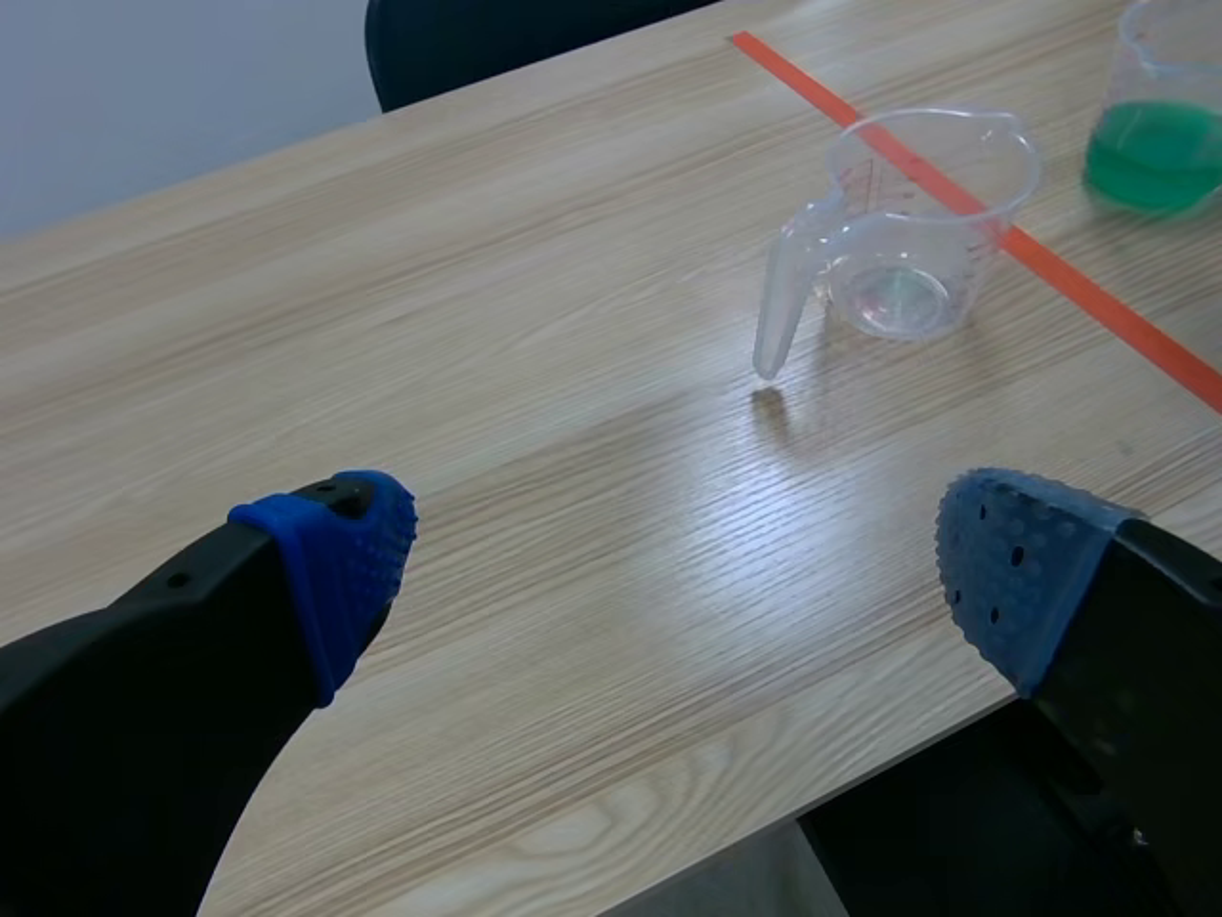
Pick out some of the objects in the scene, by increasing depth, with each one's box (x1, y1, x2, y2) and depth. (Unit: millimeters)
1. red tape strip: [731, 32, 1222, 413]; 359 mm
2. clear plastic measuring cup: [754, 109, 1041, 378]; 397 mm
3. cup with green liquid: [1085, 0, 1222, 214]; 399 mm
4. black chair: [365, 0, 714, 111]; 606 mm

